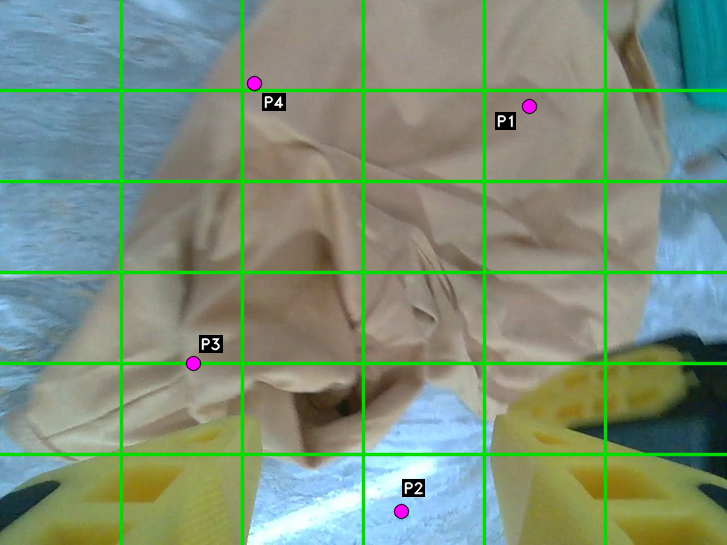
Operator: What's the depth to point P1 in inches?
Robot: 10.9 in
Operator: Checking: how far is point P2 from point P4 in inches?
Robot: 9.3 in
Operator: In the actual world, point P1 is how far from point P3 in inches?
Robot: 9.6 in
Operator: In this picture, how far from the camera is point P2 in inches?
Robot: 9.6 in
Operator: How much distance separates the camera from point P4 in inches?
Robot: 8.5 in
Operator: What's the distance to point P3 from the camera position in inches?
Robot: 5.9 in
